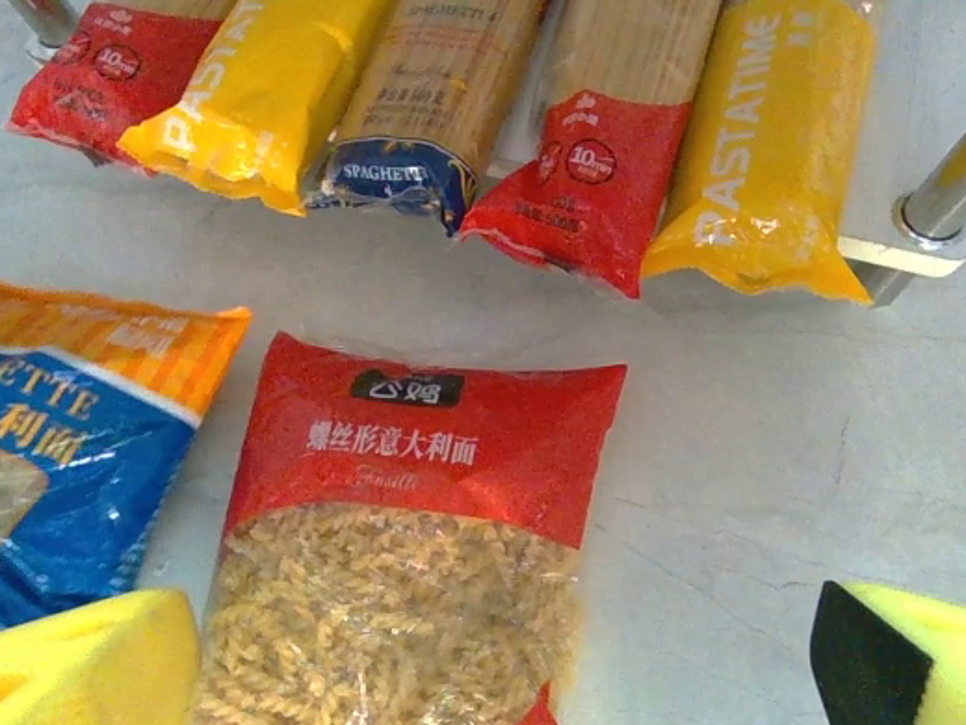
### Is the gripper currently to the right of the red bag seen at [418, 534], so that it must move left? Yes or no?
yes

### What is the depth gap between the gripper fingertips and the red bag, along the approach direction only? (Unit: millimetres) Number only.
170

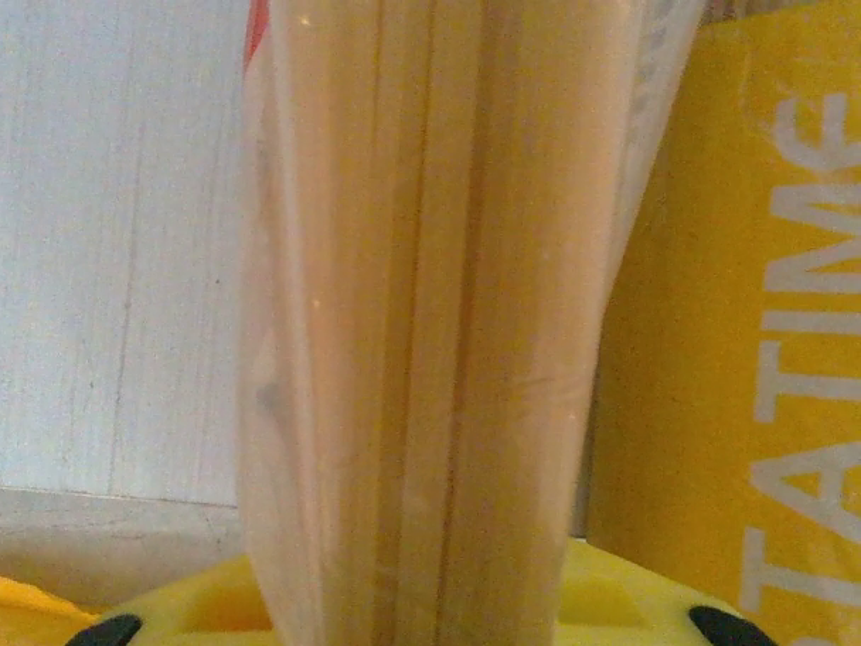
### Is the gripper currently to the right of the yellow pack seen at [748, 354], so that it must move left? Yes or no?
no

### What is the depth gap between the gripper fingertips and the yellow pack seen at [748, 354], along the approach direction only? (Unit: millimetres) Number only.
12

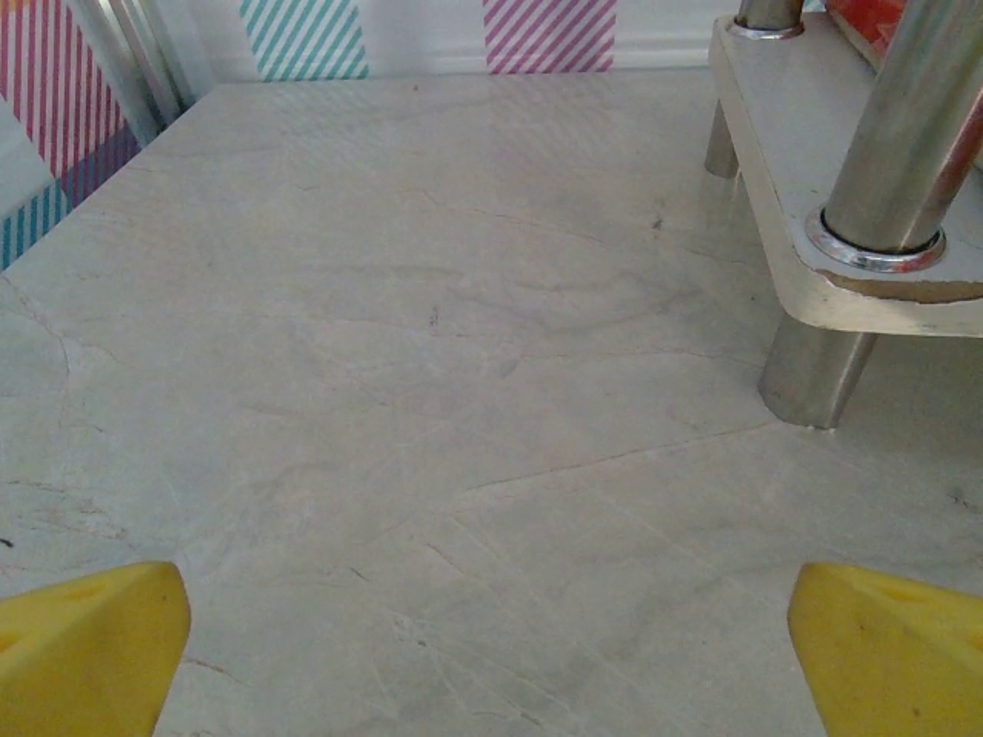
### Is the gripper currently to the right of the metal leg, so that it must move left? Yes or no?
no

### What is the depth gap between the gripper fingertips and the metal leg, along the approach direction only? (Unit: millimetres) Number only.
89

